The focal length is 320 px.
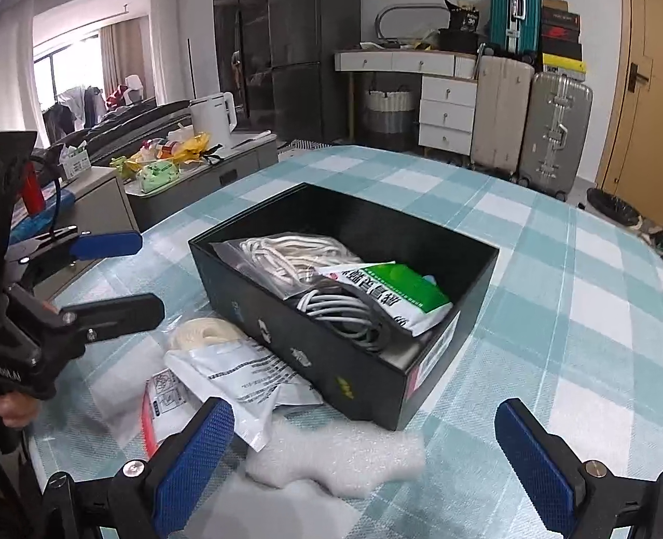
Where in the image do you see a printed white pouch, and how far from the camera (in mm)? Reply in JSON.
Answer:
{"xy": [241, 369], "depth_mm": 164}

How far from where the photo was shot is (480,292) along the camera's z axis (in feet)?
0.59

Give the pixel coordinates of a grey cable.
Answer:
(350, 317)

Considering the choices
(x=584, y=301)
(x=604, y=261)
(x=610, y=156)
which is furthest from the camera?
(x=610, y=156)

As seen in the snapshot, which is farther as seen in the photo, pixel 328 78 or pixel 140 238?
pixel 328 78

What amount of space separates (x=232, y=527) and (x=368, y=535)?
7.2cm

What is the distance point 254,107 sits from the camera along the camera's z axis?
2.69m

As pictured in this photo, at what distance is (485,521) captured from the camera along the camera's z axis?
0.368 feet

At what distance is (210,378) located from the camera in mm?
145

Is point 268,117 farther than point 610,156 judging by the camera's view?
Yes

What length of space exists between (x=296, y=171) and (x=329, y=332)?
1.428 ft

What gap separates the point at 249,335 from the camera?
0.21m

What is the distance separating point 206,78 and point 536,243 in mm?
3405

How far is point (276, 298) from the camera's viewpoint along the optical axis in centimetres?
15.7

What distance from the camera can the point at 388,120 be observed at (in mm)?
1914

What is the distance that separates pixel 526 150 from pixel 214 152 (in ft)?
5.16

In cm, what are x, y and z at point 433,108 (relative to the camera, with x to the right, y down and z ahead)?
(58.3, -100.4, 169.6)

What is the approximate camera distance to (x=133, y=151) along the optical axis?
1.42 meters

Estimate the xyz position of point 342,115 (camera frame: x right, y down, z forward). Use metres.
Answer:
(0.058, -1.191, 2.244)
